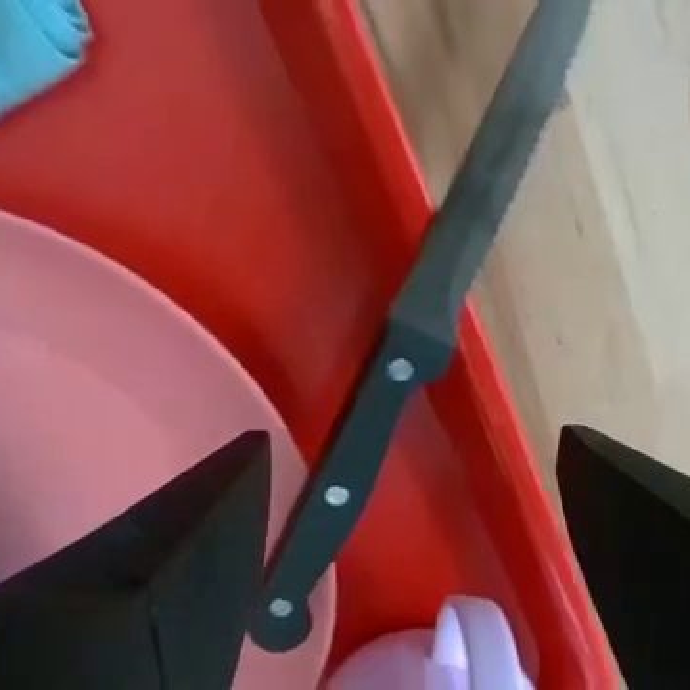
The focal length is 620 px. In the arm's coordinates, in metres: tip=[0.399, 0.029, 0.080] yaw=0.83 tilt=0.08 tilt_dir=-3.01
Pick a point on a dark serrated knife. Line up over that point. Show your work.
Dark serrated knife: at (413, 355)
Going straight down, the gripper lands at: (411, 370)
Offset right in the image: about -0.001 m
Offset up in the image: about 0.004 m
Image right, in the arm's axes = (cos(yaw), sin(yaw)) = (cos(0.83), sin(0.83)) = (0.675, 0.738)
Image up, in the arm's axes = (-sin(yaw), cos(yaw)) = (-0.738, 0.675)
Move = offset right * image right + offset up * image up = -0.001 * (0.675, 0.738) + 0.004 * (-0.738, 0.675) = (-0.004, 0.002) m
New position = tip + move = (0.399, 0.029) + (-0.004, 0.002) = (0.395, 0.031) m
Length of the move = sqrt((-0.004)^2 + 0.002^2) = 0.004 m
Lined up to begin with (within 0.02 m)? 0.004 < 0.02, so yes
